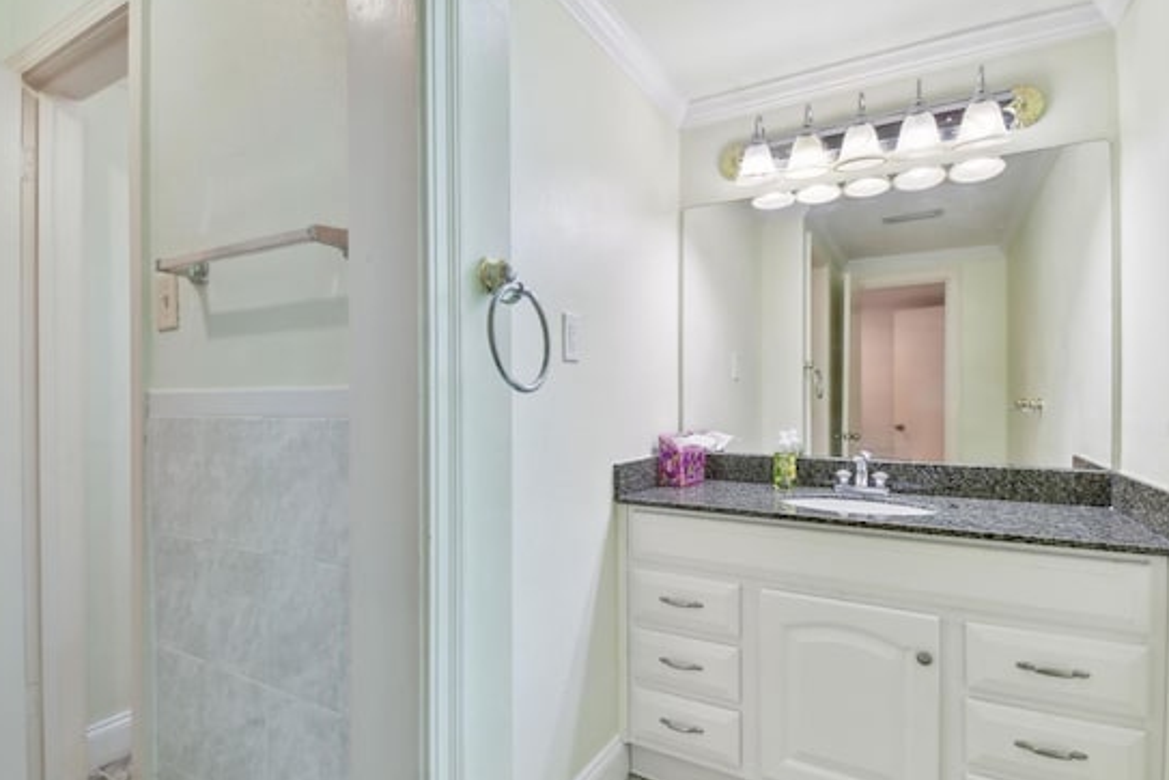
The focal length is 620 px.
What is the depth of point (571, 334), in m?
1.59
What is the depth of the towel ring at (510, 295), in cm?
72.6
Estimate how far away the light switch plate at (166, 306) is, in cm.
118.3
